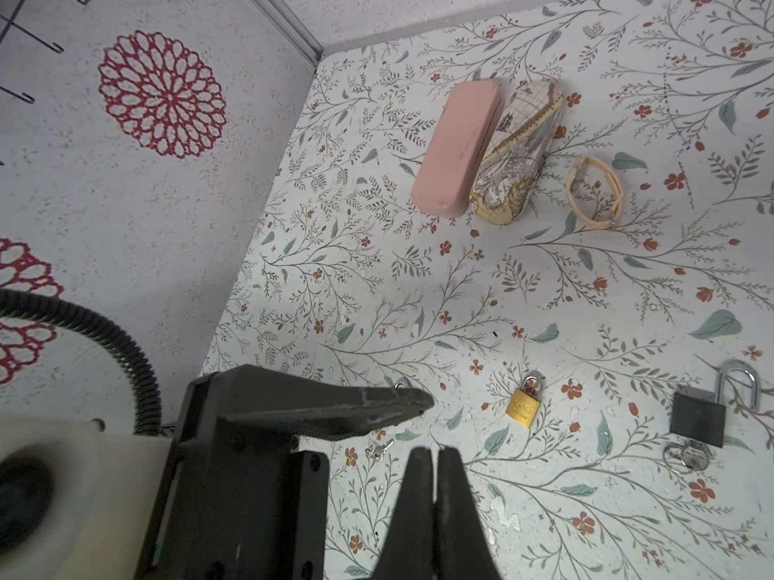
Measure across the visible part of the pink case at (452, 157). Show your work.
Physical span ~ 16.6 cm
Edge pixels: (433, 214), (480, 80)
Span in the image = sqrt((480 - 433)**2 + (214 - 80)**2) = 142 px
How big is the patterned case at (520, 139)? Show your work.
Physical span ~ 15.9 cm
Edge pixels: (489, 221), (544, 81)
Span in the image = sqrt((544 - 489)**2 + (221 - 81)**2) = 150 px
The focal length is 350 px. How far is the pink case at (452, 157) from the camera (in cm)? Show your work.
Depth = focal length * physical span / span in the image = 350 * 16.6 / 142 = 40.9 cm
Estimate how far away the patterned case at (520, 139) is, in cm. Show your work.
Depth = focal length * physical span / span in the image = 350 * 15.9 / 150 = 37.1 cm
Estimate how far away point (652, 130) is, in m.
0.344
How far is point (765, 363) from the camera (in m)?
0.257
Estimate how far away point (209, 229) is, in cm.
63.4
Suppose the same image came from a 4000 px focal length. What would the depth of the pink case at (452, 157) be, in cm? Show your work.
Depth = focal length * physical span / span in the image = 4000 * 16.6 / 142 = 467.6 cm
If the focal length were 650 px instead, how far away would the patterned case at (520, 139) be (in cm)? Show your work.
Depth = focal length * physical span / span in the image = 650 * 15.9 / 150 = 68.9 cm
